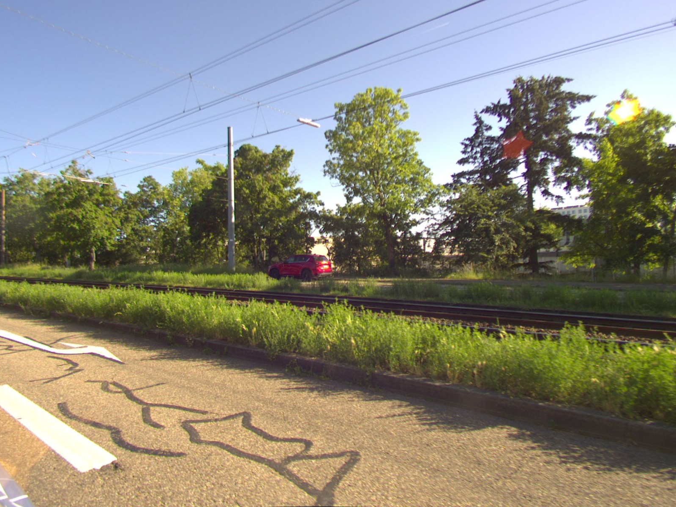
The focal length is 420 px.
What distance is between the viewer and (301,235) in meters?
35.8

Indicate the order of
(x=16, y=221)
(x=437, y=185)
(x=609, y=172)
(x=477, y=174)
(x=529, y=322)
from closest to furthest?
(x=529, y=322)
(x=609, y=172)
(x=437, y=185)
(x=477, y=174)
(x=16, y=221)

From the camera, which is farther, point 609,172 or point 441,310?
point 609,172

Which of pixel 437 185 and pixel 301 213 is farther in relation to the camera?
pixel 301 213

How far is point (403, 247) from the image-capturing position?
31.3 m

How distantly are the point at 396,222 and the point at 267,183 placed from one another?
36.7 ft

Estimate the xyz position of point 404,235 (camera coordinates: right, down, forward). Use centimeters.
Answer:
(518, -131, 3300)

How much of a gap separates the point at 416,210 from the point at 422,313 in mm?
18684

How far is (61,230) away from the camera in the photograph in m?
41.8

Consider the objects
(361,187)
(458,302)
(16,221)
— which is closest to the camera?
(458,302)

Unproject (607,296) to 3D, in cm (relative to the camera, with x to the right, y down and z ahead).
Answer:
(669, 104, 1083)

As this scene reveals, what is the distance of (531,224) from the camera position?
29112mm

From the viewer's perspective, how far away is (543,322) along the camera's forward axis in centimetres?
884

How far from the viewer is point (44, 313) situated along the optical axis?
10575 mm

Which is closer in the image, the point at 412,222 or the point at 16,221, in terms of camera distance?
the point at 412,222

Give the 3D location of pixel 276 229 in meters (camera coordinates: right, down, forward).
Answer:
(-5.33, -1.98, 35.88)

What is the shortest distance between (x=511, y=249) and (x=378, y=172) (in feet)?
37.0

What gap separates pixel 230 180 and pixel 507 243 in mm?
20837

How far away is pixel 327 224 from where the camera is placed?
127 feet

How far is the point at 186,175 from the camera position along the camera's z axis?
66403 millimetres

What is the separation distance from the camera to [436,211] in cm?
2843

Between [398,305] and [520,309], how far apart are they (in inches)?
130

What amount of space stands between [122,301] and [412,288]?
28.7 feet
